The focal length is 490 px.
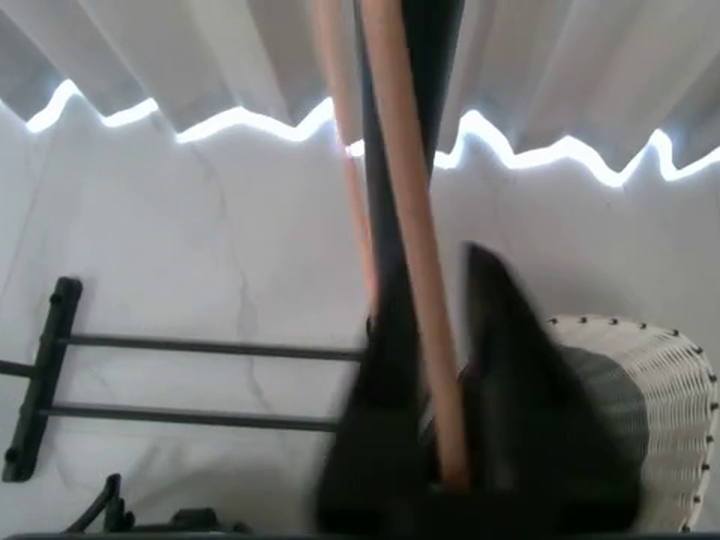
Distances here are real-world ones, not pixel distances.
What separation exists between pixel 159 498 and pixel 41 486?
0.23 m

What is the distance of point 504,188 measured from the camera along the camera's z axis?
108.3cm

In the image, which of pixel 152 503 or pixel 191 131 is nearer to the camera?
pixel 152 503

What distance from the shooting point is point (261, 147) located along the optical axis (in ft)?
3.72

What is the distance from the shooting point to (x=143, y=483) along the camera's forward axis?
97.6cm

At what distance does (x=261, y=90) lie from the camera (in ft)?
3.42

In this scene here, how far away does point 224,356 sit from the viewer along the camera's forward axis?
1.03m

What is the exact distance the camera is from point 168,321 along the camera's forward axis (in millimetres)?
1062

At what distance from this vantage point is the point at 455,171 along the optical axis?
109.2cm

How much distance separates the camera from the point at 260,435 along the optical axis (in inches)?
38.81

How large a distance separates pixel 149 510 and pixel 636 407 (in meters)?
0.90

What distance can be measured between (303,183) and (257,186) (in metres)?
0.10

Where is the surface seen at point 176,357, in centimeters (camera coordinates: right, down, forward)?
(-37.7, 18.2, 103.9)

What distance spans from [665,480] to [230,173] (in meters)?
1.00

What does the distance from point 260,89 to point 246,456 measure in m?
0.75

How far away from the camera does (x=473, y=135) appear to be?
3.637 feet

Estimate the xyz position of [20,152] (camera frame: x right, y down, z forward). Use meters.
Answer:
(-0.769, -0.269, 1.162)

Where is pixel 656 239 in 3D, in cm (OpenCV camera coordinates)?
(68.8, -7.2, 105.7)

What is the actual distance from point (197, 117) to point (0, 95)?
40.3 centimetres
